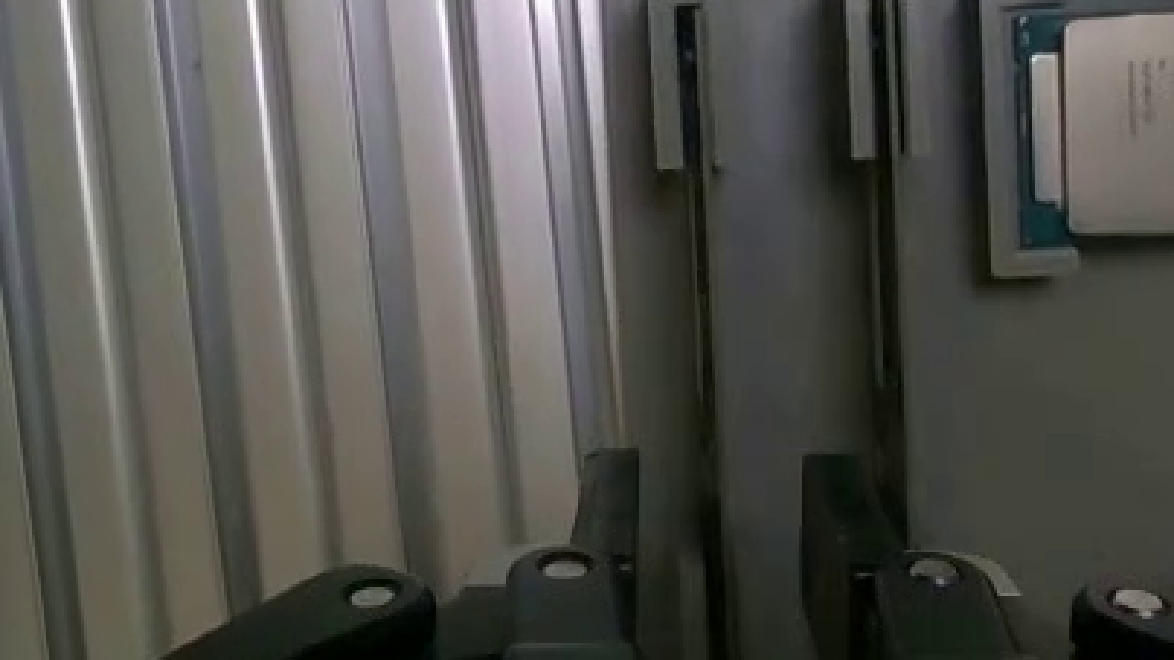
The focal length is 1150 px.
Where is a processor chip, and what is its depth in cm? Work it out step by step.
Pixel: (1160, 88)
Edges: (1155, 13), (1167, 233)
Size in pixels = √((1167 − 1155)² + (233 − 13)²) = 220 px
Physical size ≈ 4.3 cm
Depth = focal length × physical size ÷ size in pixels = 1150 × 4.3 ÷ 220 = 22.5 cm
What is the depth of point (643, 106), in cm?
23.6
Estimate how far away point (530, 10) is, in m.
0.244
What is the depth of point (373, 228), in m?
0.248
